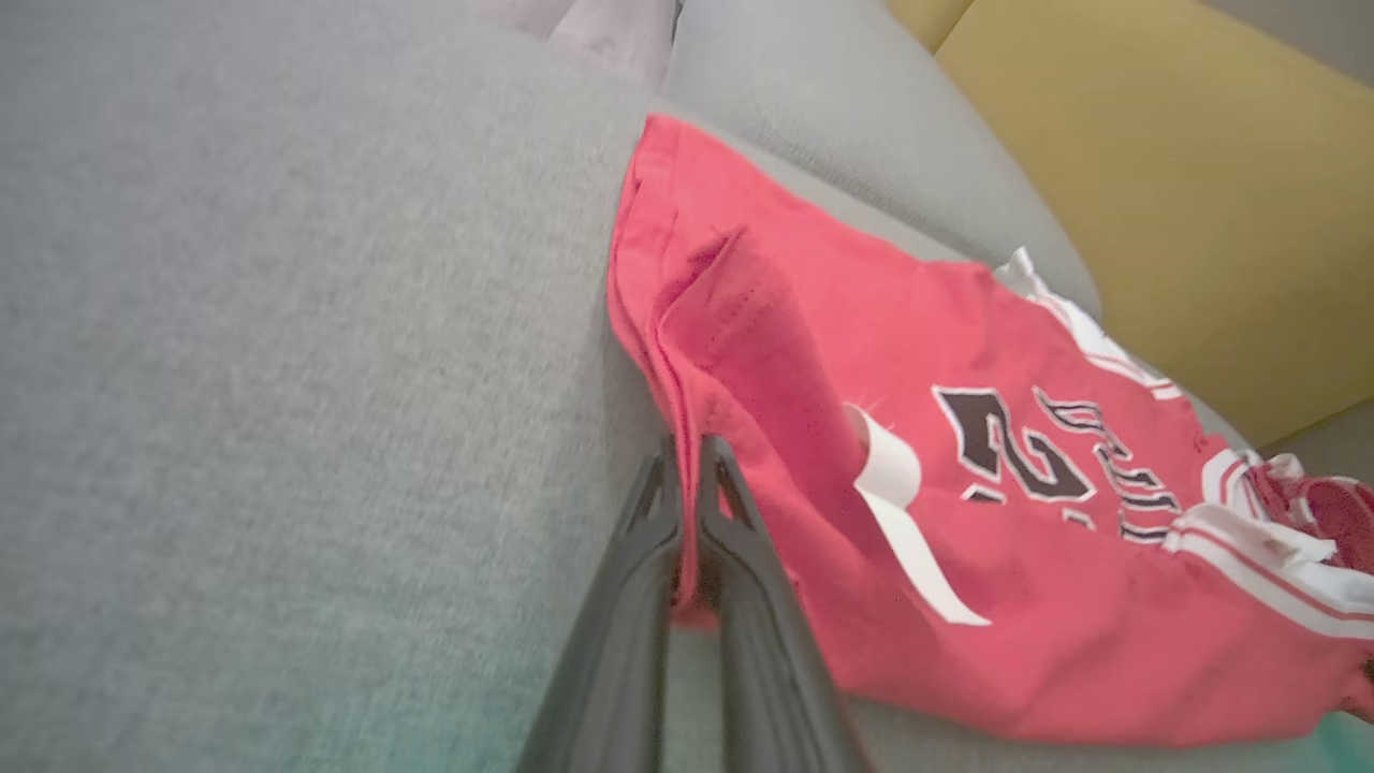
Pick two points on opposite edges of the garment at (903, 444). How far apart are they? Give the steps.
True size ≈ 31.5 cm
Opposite edges: (622, 199), (1241, 739)
Apparent size = sqrt((1241 - 622)^2 + (739 - 199)^2) = 821 px
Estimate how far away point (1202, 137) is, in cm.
64.0
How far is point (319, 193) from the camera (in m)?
0.147
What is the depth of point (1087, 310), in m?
0.617
